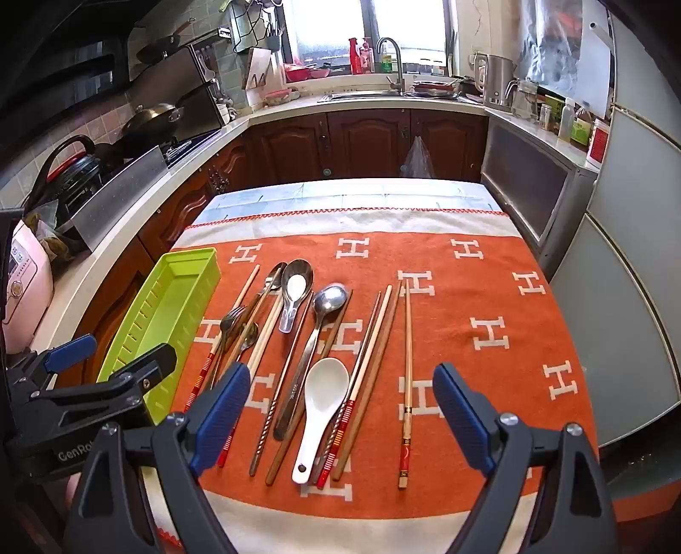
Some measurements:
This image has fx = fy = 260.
(1) what is distance of the lime green utensil tray near column 127, row 341 to the camera
Solution: 27.3cm
(2) Determine whether the white ceramic spoon near column 321, row 401 is positioned at a distance of less than 49cm from the camera. (Y/N)
Solution: Y
(3) How far from the camera would you say point column 299, row 120 is?
Solution: 94.1cm
(4) What's the distance to the orange cloth near column 489, row 298 from the camera position?
Solution: 29.6cm
(5) Give me the range from the camera to point column 428, row 275.
Solution: 33.1cm
(6) Along the viewing direction, how far away is point column 427, row 351?
Solution: 26.2cm
